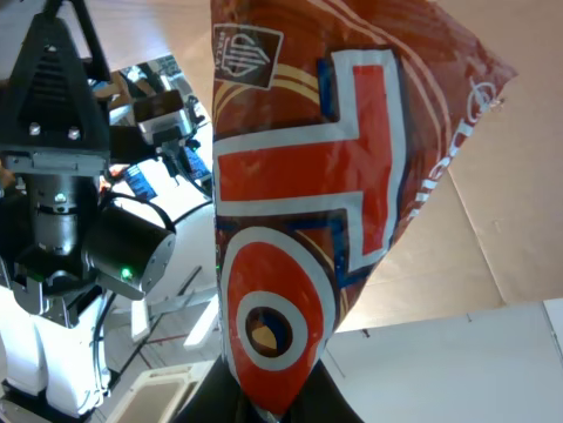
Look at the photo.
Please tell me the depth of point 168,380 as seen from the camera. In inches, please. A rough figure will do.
Around 127 in.

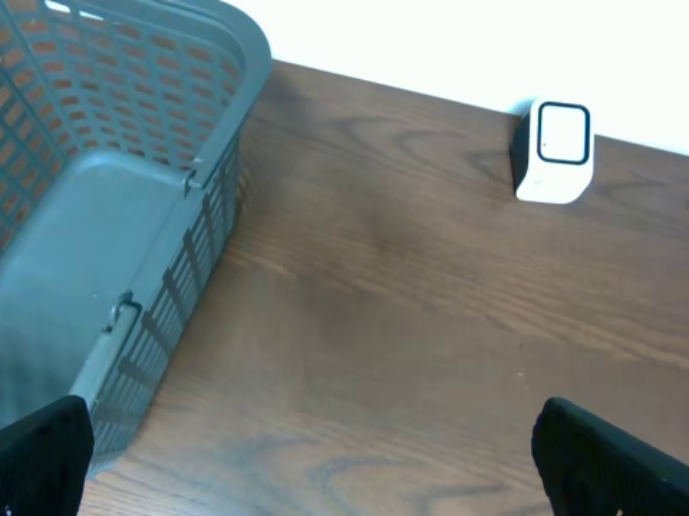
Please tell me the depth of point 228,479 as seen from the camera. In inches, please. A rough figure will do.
Around 19 in.

